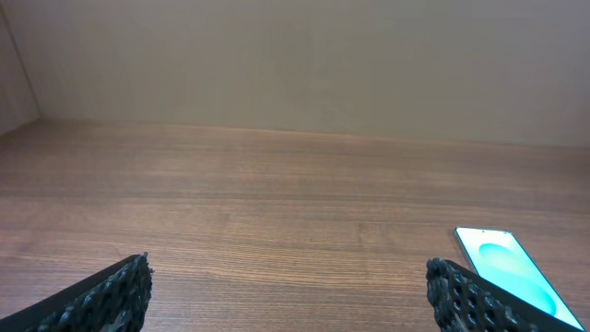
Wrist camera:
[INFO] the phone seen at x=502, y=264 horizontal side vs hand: Right.
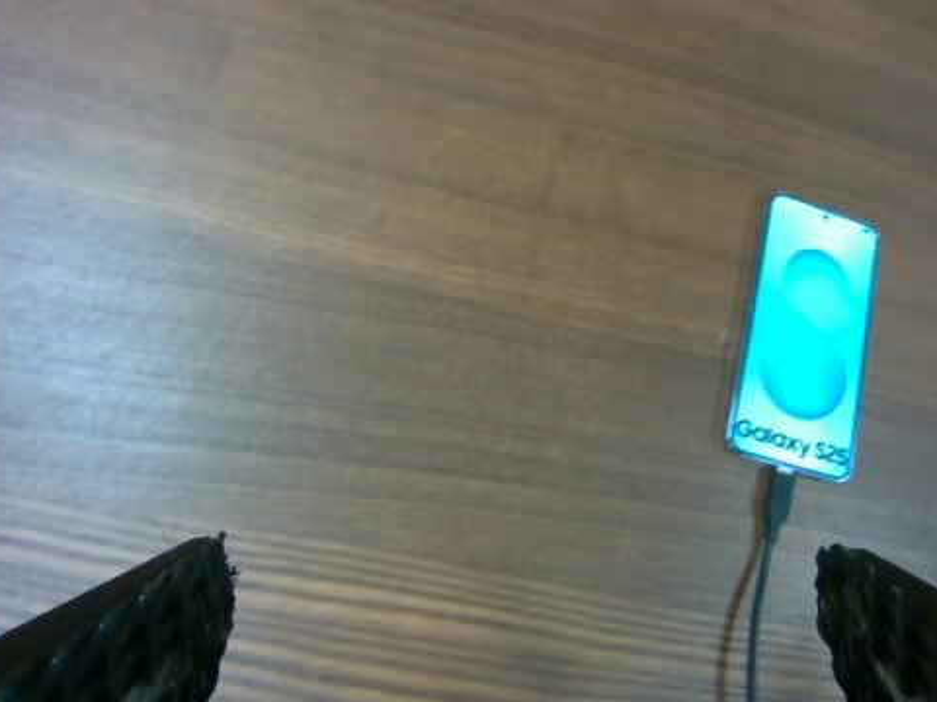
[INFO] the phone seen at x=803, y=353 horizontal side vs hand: Right.
